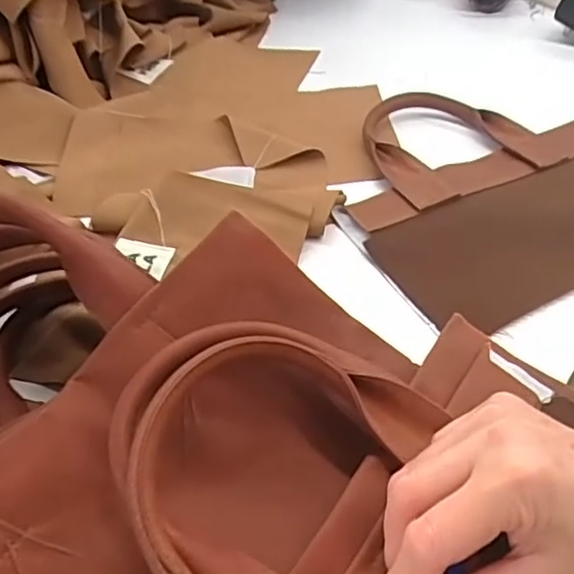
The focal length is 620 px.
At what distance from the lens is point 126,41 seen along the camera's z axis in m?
0.64

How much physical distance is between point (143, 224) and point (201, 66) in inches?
10.99

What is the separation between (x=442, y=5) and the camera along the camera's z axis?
28.28 inches

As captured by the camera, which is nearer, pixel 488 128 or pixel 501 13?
pixel 488 128

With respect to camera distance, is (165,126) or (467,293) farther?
(165,126)

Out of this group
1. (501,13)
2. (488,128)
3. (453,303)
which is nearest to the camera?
(453,303)

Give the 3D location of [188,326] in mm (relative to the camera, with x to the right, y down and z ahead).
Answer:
(-49, 20, 323)

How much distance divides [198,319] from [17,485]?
10.6 centimetres

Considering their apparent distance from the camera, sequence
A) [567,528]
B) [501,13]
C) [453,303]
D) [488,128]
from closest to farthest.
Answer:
[567,528] → [453,303] → [488,128] → [501,13]

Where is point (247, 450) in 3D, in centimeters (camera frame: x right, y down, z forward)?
(-1.9, 8.0, 31.0)

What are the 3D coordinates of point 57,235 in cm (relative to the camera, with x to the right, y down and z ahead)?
(-10.9, -2.5, 31.0)

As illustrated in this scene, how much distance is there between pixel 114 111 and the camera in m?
0.58

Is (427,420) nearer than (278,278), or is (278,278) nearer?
(427,420)

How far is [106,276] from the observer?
1.040ft

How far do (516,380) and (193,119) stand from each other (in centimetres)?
40.3

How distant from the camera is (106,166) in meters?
0.54

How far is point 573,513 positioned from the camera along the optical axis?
217 mm

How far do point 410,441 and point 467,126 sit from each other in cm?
34.2

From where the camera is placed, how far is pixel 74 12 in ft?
1.99

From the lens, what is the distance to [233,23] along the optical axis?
2.330 feet

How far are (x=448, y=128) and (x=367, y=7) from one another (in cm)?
31.6

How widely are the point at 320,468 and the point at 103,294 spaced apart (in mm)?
137

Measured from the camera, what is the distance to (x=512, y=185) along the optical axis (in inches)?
17.87
